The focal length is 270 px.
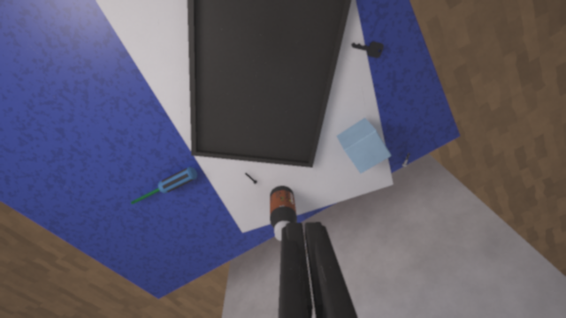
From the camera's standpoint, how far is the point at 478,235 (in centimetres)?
53.2

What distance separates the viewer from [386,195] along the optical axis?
2.449ft

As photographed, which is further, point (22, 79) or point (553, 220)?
point (553, 220)

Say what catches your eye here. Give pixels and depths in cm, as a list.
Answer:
- screwdriver (172, 183): 43.8 cm
- block (363, 145): 38.7 cm
- key (370, 49): 36.9 cm
- bottle (281, 208): 42.4 cm
- tray (262, 77): 38.1 cm

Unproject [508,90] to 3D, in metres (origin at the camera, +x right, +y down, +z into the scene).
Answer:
(1.126, -0.342, 1.322)

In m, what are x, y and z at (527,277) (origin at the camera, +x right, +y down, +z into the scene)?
(0.407, 0.198, 0.441)

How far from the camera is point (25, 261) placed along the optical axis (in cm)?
174.0

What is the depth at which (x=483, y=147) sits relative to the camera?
1479 millimetres

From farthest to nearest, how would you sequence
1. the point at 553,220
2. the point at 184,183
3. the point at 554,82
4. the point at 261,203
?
the point at 553,220 > the point at 554,82 > the point at 261,203 > the point at 184,183

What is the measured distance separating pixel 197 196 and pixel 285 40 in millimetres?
306

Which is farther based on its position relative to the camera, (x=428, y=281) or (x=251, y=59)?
(x=428, y=281)

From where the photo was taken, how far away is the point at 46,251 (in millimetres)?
1703

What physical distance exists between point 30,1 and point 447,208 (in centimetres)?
80.8

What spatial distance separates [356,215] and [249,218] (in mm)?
371

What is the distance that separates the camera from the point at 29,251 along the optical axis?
169.6 cm

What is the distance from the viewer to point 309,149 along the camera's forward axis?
443 millimetres

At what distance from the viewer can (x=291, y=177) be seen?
472 mm

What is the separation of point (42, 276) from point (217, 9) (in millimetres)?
2365
